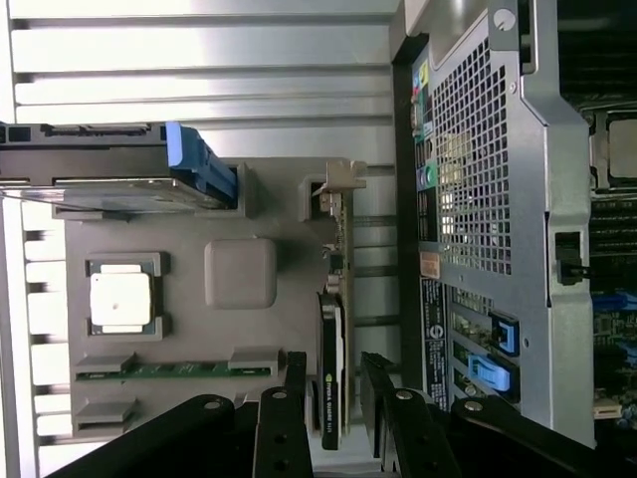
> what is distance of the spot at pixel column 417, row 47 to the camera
0.265 metres
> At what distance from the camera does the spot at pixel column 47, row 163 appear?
0.147 metres
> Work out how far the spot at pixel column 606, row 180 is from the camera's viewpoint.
0.293 metres
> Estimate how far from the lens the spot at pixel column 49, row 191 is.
0.162 metres
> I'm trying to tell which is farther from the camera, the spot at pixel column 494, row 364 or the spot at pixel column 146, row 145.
The spot at pixel column 494, row 364
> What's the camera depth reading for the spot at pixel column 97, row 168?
0.149 metres
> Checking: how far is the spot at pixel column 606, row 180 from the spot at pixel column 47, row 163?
0.353 metres
